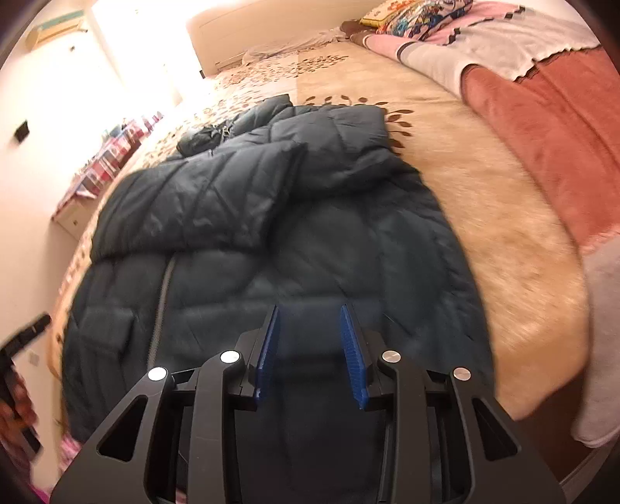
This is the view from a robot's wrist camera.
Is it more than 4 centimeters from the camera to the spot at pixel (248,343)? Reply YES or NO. YES
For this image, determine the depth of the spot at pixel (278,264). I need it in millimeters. About 202 millimeters.
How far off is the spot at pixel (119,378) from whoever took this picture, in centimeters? Looks like 17.4 centimeters.
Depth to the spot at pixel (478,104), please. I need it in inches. Depth: 11.0 inches.
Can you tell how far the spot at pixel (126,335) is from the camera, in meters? Close to 0.184 meters.
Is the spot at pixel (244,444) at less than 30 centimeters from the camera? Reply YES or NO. YES
